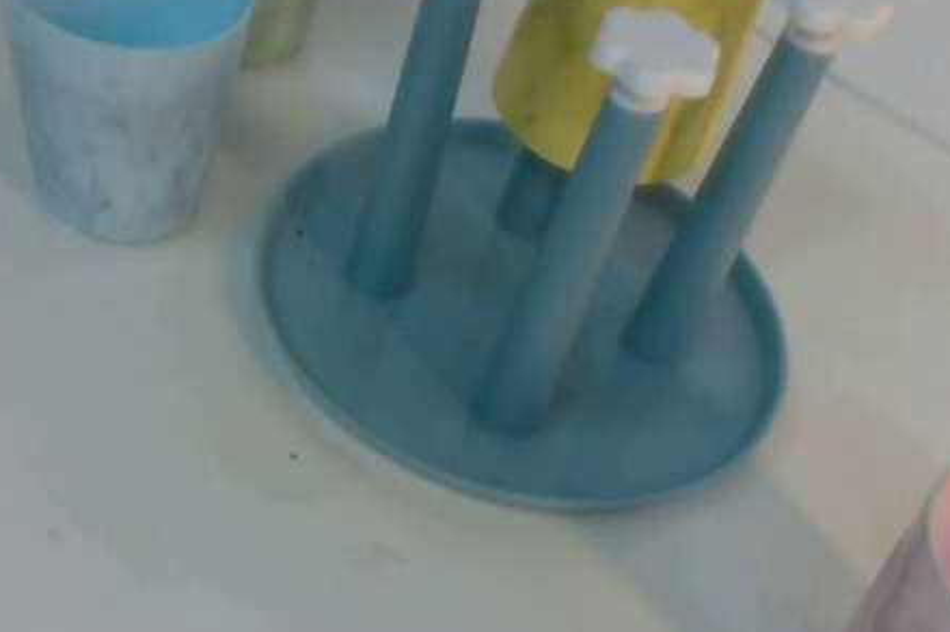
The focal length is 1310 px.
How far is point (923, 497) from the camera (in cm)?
44.7
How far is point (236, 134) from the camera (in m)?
0.50
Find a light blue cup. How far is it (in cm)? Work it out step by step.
Pixel: (124, 24)
Endpoints: (18, 90), (229, 90)
Size in the image = 229 - 18 = 211 px
Physical size ~ 6.6 cm
Distance = focal length * physical size / size in the image = 1310 * 6.6 / 211 = 41.0 cm
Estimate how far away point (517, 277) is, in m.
0.48
